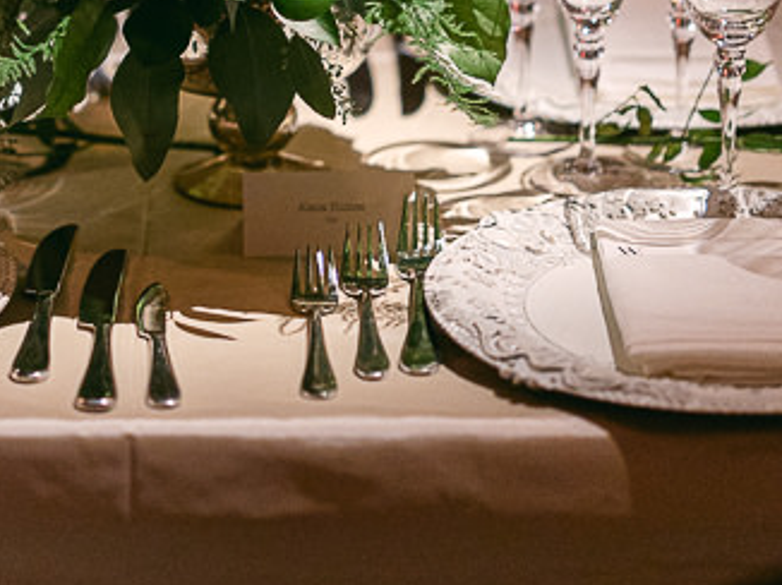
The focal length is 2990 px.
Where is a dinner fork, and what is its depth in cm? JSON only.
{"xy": [413, 269], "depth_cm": 171.3}
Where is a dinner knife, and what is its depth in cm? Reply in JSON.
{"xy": [101, 327], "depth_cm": 164.8}
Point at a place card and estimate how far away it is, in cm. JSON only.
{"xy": [317, 207], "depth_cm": 175.6}
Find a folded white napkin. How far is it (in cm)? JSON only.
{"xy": [728, 300], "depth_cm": 162.0}
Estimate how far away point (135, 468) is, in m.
1.538
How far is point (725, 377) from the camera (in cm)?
157.4
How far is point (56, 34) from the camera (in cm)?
173.8
